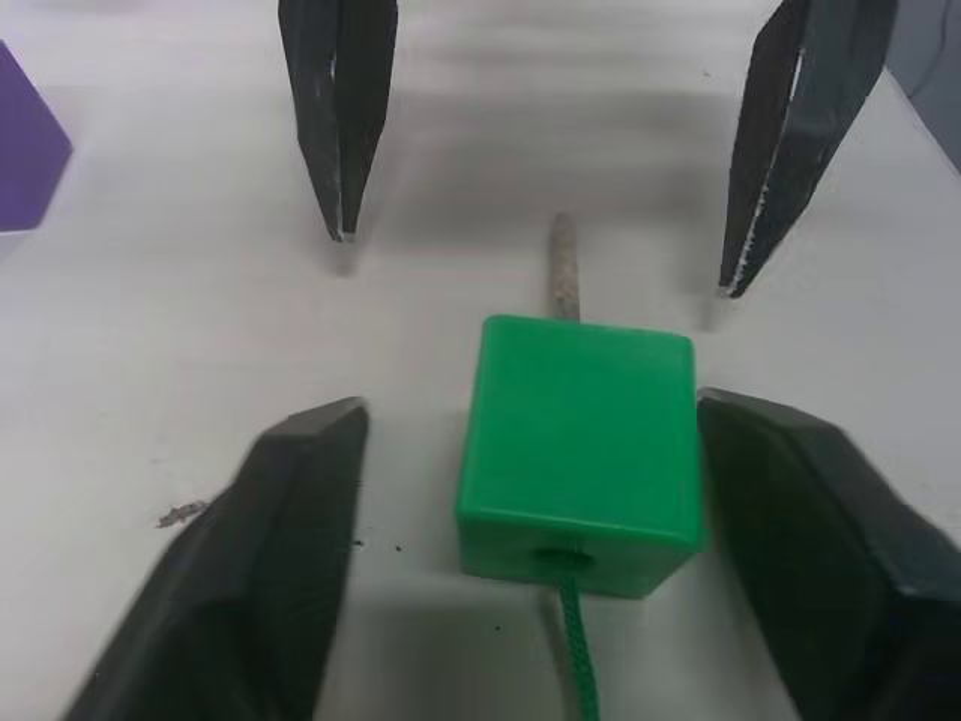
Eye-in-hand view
Operator: closer one? the green block at pixel (581, 484) / the purple block at pixel (35, 143)
Robot: the green block
Operator: Would the green block at pixel (581, 484) go between two walls 0.044 m apart? (Y/N)
Robot: Y
